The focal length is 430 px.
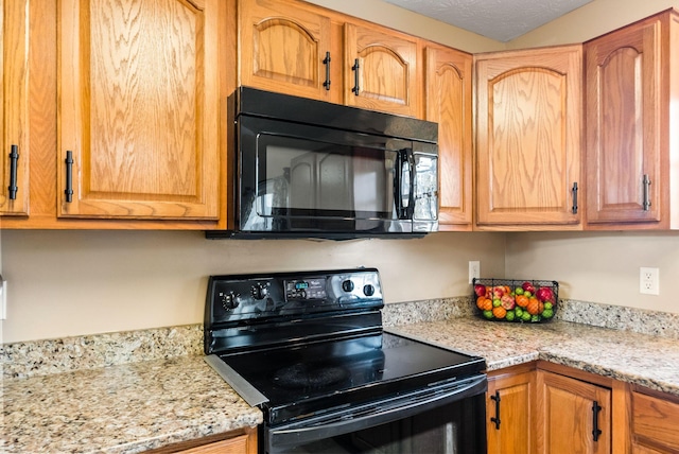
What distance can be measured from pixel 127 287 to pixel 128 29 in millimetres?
812

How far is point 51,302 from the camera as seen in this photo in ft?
4.37

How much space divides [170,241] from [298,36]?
0.84m

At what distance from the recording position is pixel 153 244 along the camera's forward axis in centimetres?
149

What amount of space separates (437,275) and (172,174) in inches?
54.5

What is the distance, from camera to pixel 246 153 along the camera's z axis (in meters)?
1.26

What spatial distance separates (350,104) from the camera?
154cm

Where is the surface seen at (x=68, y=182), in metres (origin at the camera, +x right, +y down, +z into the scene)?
(-0.70, -0.11, 1.10)

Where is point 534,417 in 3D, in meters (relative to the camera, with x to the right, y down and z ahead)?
(0.73, 0.71, 1.59)

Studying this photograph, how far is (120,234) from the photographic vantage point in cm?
144

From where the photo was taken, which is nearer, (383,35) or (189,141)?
(189,141)

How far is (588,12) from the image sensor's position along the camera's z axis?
1.94m

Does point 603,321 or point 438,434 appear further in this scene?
point 603,321

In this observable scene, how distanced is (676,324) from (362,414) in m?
1.36

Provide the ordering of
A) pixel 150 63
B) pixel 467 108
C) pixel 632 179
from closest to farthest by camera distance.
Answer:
pixel 150 63 → pixel 632 179 → pixel 467 108

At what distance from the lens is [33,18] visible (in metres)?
1.07

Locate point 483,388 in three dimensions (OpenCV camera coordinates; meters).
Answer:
(0.48, 0.54, 1.41)

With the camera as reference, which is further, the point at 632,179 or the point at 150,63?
the point at 632,179

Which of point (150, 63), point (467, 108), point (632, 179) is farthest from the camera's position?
point (467, 108)

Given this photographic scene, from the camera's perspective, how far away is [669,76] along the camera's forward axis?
57.5 inches

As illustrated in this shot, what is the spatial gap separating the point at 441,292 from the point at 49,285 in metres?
1.65

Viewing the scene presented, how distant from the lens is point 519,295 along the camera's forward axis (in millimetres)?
2051

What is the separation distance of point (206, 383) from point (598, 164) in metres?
1.62
